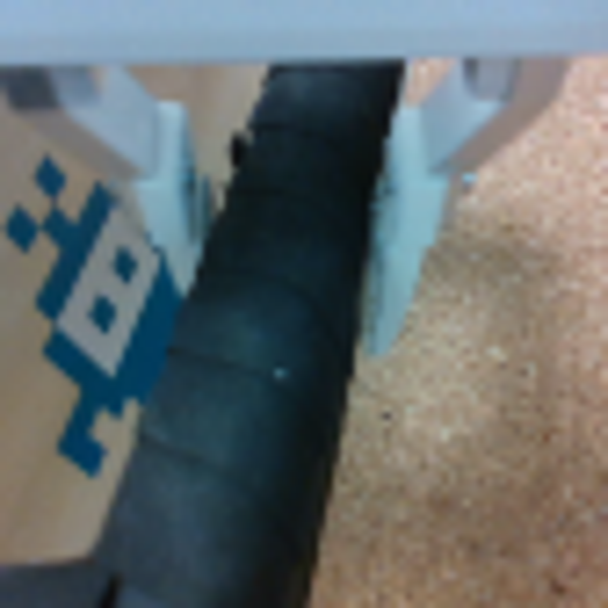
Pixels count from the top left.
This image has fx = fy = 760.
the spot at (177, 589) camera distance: 0.102 m.
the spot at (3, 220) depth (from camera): 0.173 m.
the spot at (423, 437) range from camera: 0.276 m.
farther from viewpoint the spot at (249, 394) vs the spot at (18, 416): The spot at (18, 416).
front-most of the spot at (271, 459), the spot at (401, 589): The spot at (271, 459).
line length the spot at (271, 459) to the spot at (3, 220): 0.097 m.
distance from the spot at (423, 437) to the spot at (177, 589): 0.183 m.
